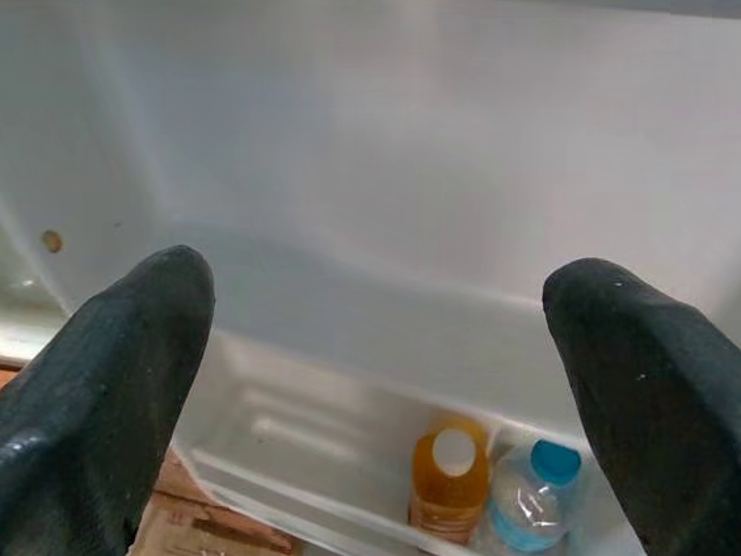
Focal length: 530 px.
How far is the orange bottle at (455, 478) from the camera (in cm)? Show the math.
Actual span: about 5.7 cm
Endpoints: (412, 476), (488, 481)
Span in pixels = sqrt((488 - 412)^2 + (481 - 476)^2) = 76 px
Distance from the camera = focal length * actual span / span in pixels = 530 * 5.7 / 76 = 39.8 cm
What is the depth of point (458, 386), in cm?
27.0
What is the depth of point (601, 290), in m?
0.085
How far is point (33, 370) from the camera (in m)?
0.061
